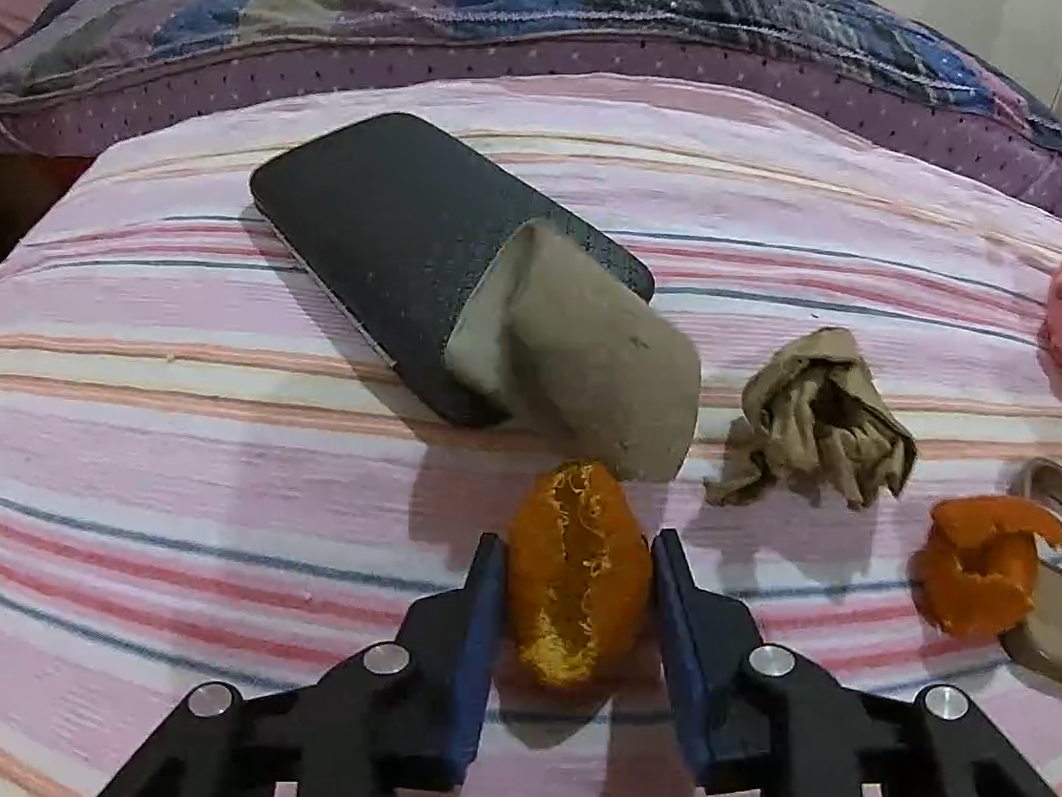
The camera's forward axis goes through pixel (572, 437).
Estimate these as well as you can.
where is the brown cardboard roll relative to the camera? answer as x, y, z in mm, using x right, y down, z forward.
Answer:
(6, -5, 122)
